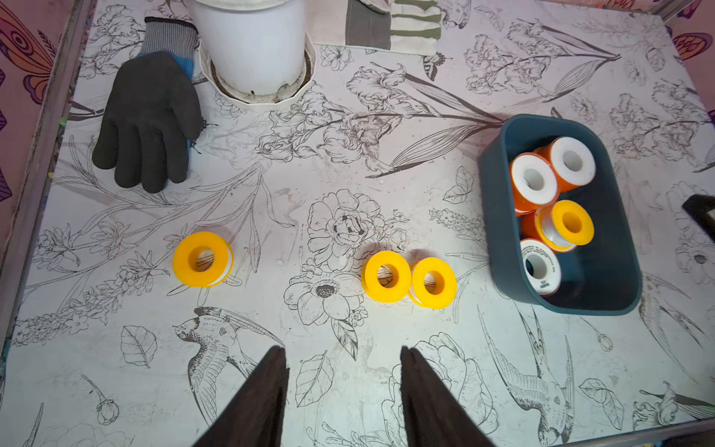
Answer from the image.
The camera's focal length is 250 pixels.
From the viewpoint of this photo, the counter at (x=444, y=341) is 318 mm away.
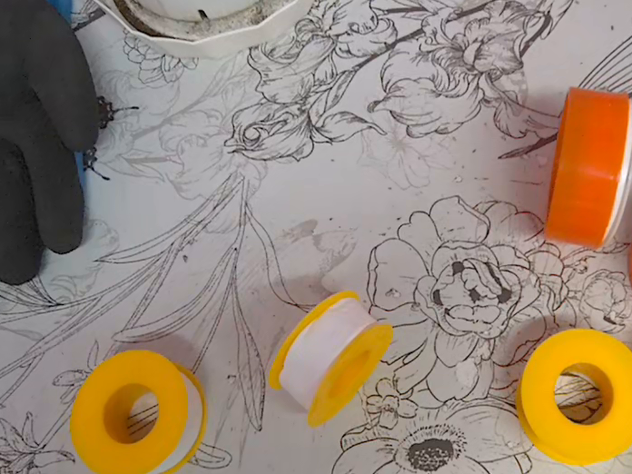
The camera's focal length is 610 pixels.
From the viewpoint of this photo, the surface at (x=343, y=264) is 337 mm away.
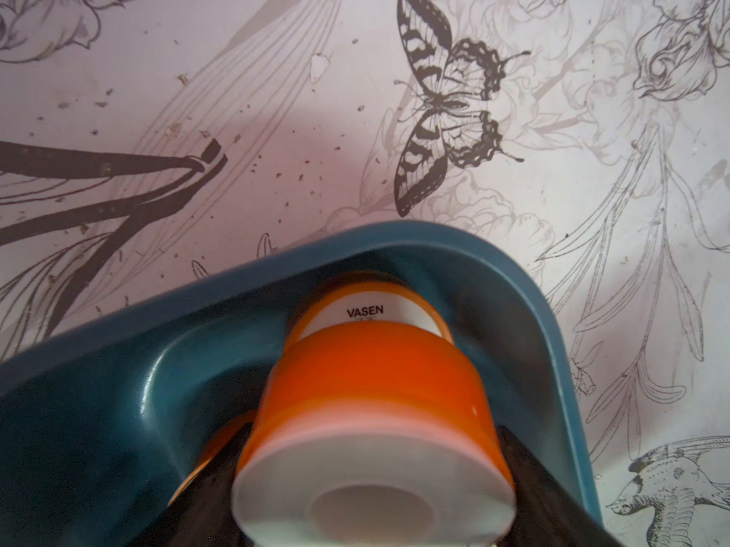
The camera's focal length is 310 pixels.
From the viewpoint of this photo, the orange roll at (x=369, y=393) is 60 mm away.
